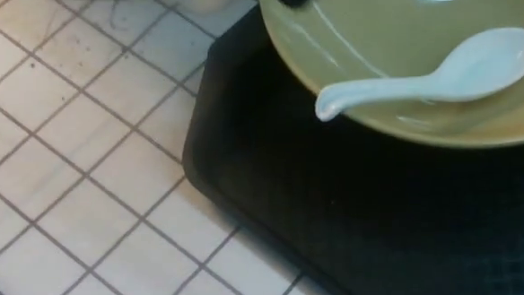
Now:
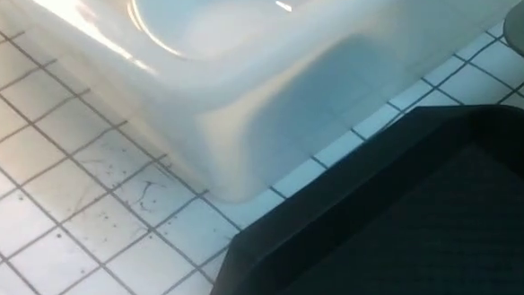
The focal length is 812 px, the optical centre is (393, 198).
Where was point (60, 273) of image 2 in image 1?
[40, 104]
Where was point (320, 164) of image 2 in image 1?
out of view
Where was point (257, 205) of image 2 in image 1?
[232, 12]
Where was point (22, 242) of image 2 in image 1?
out of view
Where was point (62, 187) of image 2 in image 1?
[27, 15]
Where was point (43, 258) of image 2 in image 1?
[20, 90]
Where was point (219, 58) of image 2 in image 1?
out of view
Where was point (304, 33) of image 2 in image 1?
out of view
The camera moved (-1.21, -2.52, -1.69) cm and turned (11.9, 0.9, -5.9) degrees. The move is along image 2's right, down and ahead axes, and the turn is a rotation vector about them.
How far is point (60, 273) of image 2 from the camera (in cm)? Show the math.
Same point in image 1: (40, 104)
Lens distortion: small
Without the rotation = (40, 104) rotated by (-11.9, -0.9, 5.9) degrees = (30, 236)
Shift in y = 236 - 273 = -37 px
Pixels from centre = 236 - 198 = 38 px
Depth = (focal length · move down - pixels from centre · move ahead) / shift = (812 · (-2.52) - 38 · (-1.69)) / (-37) = (-2046.24 - (-64.22)) / (-37) = -1982.02 / (-37) = 53.6 cm
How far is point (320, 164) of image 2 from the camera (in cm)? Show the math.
Same point in image 1: out of view, so can't triangulate
Depth by eye ≈ 59.4 cm
